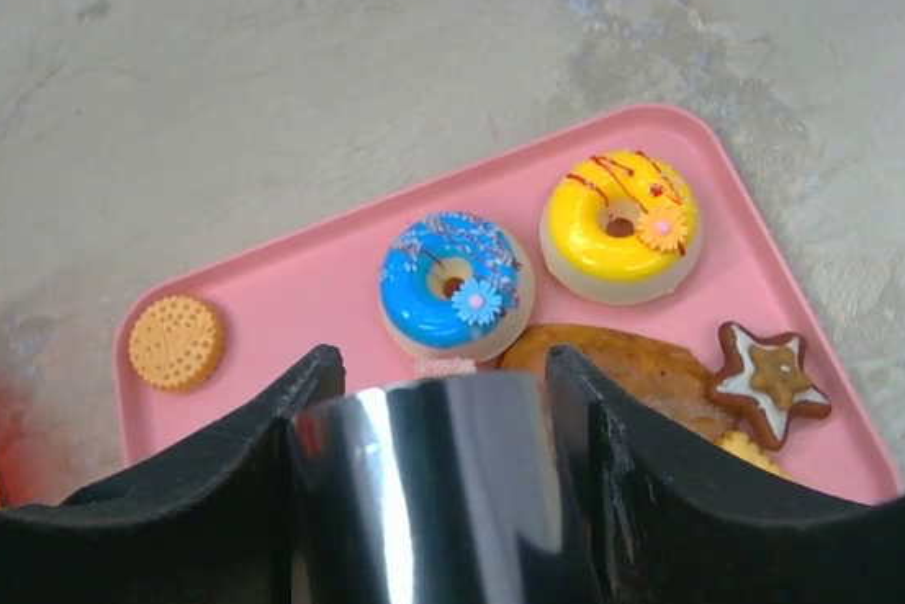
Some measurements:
(1) Suppose a straight sweep across the picture passes the yellow doughnut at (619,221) and then the shiny metal cup. Does it end on the left or right side?
Solution: left
(2) If the yellow doughnut and the round yellow biscuit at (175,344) are sorted by x with reverse=False, which ends up last, the round yellow biscuit or the yellow doughnut?
Solution: the yellow doughnut
(3) If the round yellow biscuit tows the shiny metal cup behind it, which way is the pair heading in the image, right or left?
Solution: left
